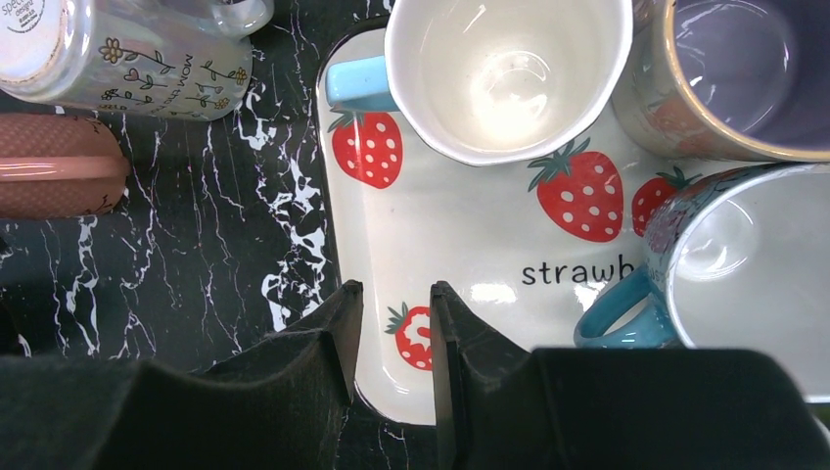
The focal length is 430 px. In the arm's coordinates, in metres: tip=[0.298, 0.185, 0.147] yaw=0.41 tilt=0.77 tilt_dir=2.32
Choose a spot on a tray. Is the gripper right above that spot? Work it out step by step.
Tray: at (439, 219)
Going straight down, the gripper lands at: (463, 236)
Offset right in the image: about -0.015 m
Offset up in the image: about 0.011 m
Image right, in the arm's axes = (cos(yaw), sin(yaw)) = (cos(0.41), sin(0.41)) = (0.917, 0.399)
Image up, in the arm's axes = (-sin(yaw), cos(yaw)) = (-0.399, 0.917)
Move = offset right * image right + offset up * image up = -0.015 * (0.917, 0.399) + 0.011 * (-0.399, 0.917) = (-0.018, 0.004) m
Goal = tip + move = (0.298, 0.185) + (-0.018, 0.004) = (0.280, 0.189) m
Length of the move = sqrt((-0.018)^2 + 0.004^2) = 0.018 m
Lined up (within 0.02 m)? 0.018 < 0.02, so yes
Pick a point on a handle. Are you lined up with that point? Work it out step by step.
Handle: at (358, 93)
Going straight down, the gripper lands at: (463, 236)
Offset right in the image: about -0.023 m
Offset up in the image: about 0.072 m
Image right, in the arm's axes = (cos(yaw), sin(yaw)) = (cos(0.41), sin(0.41)) = (0.917, 0.399)
Image up, in the arm's axes = (-sin(yaw), cos(yaw)) = (-0.399, 0.917)
Move = offset right * image right + offset up * image up = -0.023 * (0.917, 0.399) + 0.072 * (-0.399, 0.917) = (-0.050, 0.057) m
Goal = tip + move = (0.298, 0.185) + (-0.050, 0.057) = (0.248, 0.242) m
Length of the move = sqrt((-0.050)^2 + 0.057^2) = 0.076 m
Lined up (within 0.02 m)? 0.076 >= 0.02, so no
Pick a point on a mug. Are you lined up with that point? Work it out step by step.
Mug: at (496, 70)
Going straight down, the gripper lands at: (463, 236)
Offset right in the image: about 0.020 m
Offset up in the image: about 0.099 m
Image right, in the arm's axes = (cos(yaw), sin(yaw)) = (cos(0.41), sin(0.41)) = (0.917, 0.399)
Image up, in the arm's axes = (-sin(yaw), cos(yaw)) = (-0.399, 0.917)
Move = offset right * image right + offset up * image up = 0.020 * (0.917, 0.399) + 0.099 * (-0.399, 0.917) = (-0.021, 0.099) m
Goal = tip + move = (0.298, 0.185) + (-0.021, 0.099) = (0.277, 0.284) m
Length of the move = sqrt((-0.021)^2 + 0.099^2) = 0.101 m
Lined up (within 0.02 m)? 0.101 >= 0.02, so no
